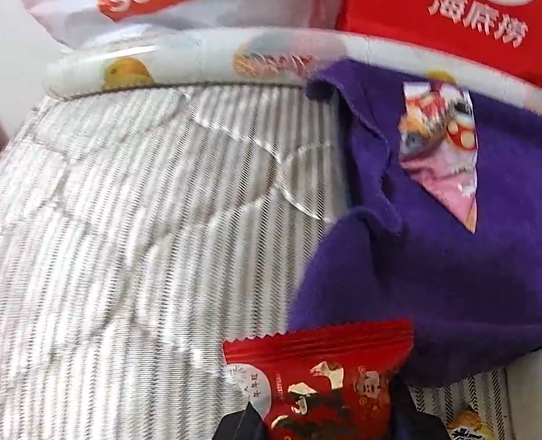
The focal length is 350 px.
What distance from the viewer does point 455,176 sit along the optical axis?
18.5 centimetres

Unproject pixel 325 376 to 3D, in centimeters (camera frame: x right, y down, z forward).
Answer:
(1.4, 4.1, 8.4)

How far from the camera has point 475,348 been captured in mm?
118

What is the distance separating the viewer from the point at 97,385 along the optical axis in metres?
0.137

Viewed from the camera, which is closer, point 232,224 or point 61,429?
point 61,429

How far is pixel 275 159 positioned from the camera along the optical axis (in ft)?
0.732

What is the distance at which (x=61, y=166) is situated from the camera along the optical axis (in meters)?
0.222

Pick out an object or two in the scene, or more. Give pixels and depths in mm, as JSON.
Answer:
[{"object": "striped grey-and-white quilted bed cover", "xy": [109, 255], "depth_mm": 179}]

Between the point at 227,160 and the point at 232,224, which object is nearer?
the point at 232,224

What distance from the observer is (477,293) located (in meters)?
0.164

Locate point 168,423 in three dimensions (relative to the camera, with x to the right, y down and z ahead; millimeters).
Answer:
(-49, 85, 129)

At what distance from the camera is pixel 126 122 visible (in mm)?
247

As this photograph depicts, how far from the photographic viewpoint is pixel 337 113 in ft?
0.657

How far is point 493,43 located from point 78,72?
1.200 feet

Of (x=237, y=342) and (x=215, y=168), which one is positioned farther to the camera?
(x=215, y=168)

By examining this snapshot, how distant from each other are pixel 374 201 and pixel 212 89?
0.178m

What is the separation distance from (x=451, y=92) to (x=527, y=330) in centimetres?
13.4

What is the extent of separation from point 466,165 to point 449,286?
74 mm
